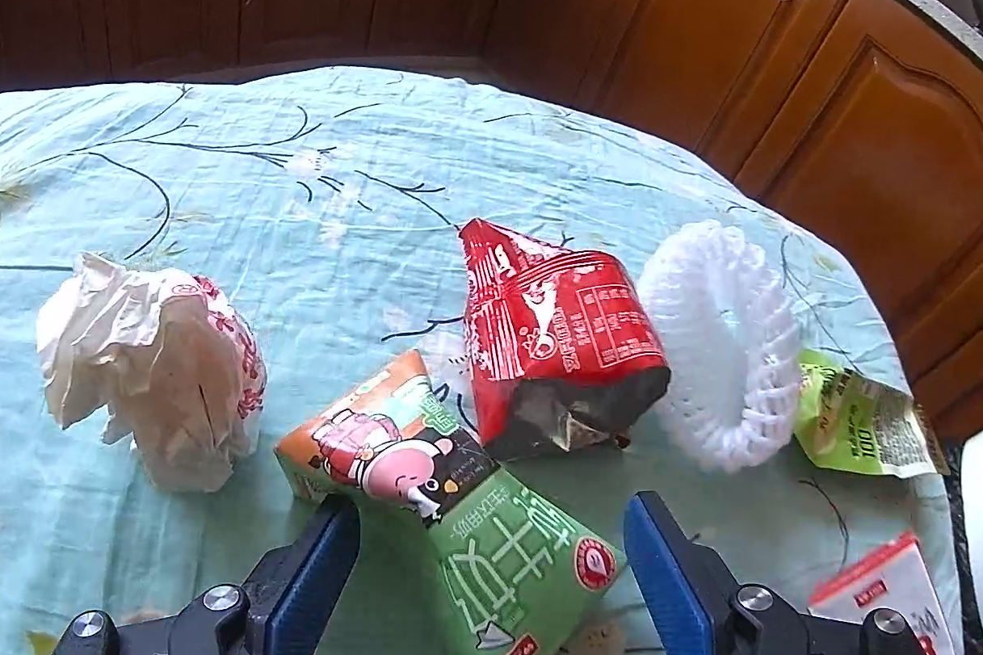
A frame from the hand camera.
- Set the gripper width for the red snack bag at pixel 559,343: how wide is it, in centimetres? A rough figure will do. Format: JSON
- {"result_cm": 5}
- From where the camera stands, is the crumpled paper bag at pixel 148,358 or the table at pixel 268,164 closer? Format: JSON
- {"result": "crumpled paper bag"}
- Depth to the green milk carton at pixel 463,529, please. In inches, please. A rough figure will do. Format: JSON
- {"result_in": 4}
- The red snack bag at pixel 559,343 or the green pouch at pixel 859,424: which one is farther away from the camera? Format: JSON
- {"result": "green pouch"}
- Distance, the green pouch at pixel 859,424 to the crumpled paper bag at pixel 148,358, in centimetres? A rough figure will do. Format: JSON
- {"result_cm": 27}
